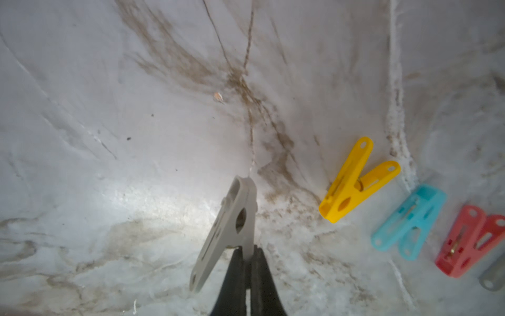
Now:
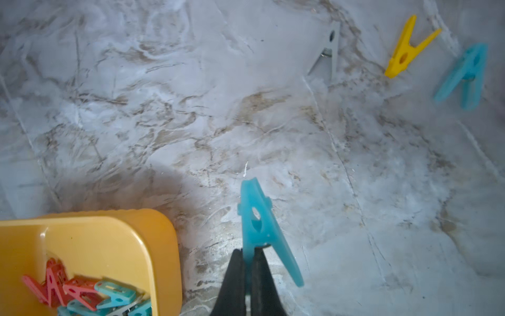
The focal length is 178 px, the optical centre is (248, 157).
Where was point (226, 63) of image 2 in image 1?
[69, 171]
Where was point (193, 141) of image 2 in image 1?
[43, 277]
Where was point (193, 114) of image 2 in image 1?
[30, 243]
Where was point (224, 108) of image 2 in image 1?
[83, 237]
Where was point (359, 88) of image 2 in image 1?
[285, 221]
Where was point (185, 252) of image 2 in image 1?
out of view
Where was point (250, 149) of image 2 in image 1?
[136, 287]
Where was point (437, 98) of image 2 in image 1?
[375, 240]
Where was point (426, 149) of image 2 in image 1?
[351, 285]
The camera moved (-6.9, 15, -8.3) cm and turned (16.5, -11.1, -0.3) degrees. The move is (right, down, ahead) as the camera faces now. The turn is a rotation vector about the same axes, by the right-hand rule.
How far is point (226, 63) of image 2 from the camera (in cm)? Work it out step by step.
Same point in image 1: (69, 171)
Lens distortion: small, but non-square pixels can throw off triangulation
Depth by eye ≈ 21.4 cm
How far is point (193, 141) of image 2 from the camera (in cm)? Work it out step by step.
Same point in image 1: (43, 277)
Lens distortion: small, but non-square pixels can throw off triangulation
Depth by eye ≈ 22.3 cm
